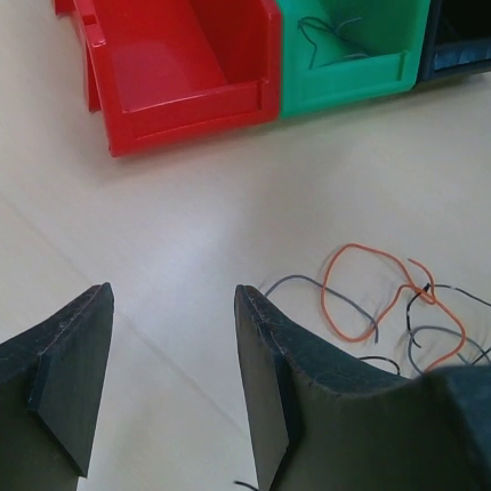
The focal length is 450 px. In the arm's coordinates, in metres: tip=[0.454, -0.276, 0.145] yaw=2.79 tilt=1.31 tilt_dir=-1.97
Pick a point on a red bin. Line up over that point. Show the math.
Red bin: at (180, 38)
Spot straight below the gripper: (146, 357)
Error right in the picture ≈ 0.018 m
Error up in the picture ≈ 0.244 m
Picture right, in the arm's axes = (cos(yaw), sin(yaw)) = (cos(2.79), sin(2.79)) = (-0.939, 0.344)
Picture up, in the arm's axes = (-sin(yaw), cos(yaw)) = (-0.344, -0.939)
Move = error right × picture right + error up × picture up = 0.018 × (-0.939, 0.344) + 0.244 × (-0.344, -0.939) = (-0.101, -0.223) m
New position = tip + move = (0.454, -0.276) + (-0.101, -0.223) = (0.353, -0.499) m
Length of the move = √((-0.101)² + (-0.223)²) = 0.245 m
Lined up before the move (within 0.02 m)? 0.245 ≥ 0.02, so no
